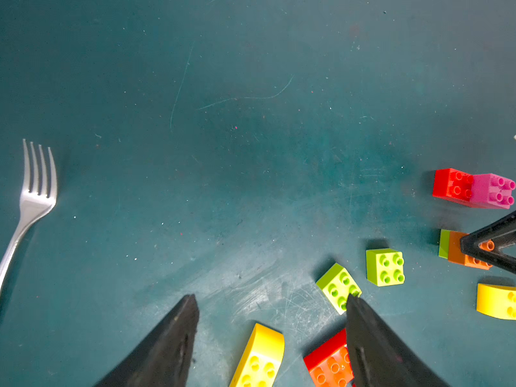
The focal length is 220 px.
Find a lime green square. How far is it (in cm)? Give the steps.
Position in the image: (443, 246)
Edge pixels: (442, 257), (445, 229)
Apparent span = √((445 − 442)² + (257 − 229)²) = 28 px
Physical span ≈ 3.2 cm
Depth = focal length × physical span ÷ apparent span = 220 × 3.2 ÷ 28 = 25.1 cm
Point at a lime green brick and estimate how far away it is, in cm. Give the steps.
Position in the image: (336, 284)
Edge pixels: (327, 297), (352, 278)
Apparent span = √((352 − 327)² + (297 − 278)²) = 31 px
Physical span ≈ 3.1 cm
Depth = focal length × physical span ÷ apparent span = 220 × 3.1 ÷ 31 = 22.0 cm
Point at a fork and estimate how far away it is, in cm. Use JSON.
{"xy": [37, 203], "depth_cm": 18.8}
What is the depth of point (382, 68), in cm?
25.9
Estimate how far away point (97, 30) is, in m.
0.208
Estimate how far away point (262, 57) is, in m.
0.235
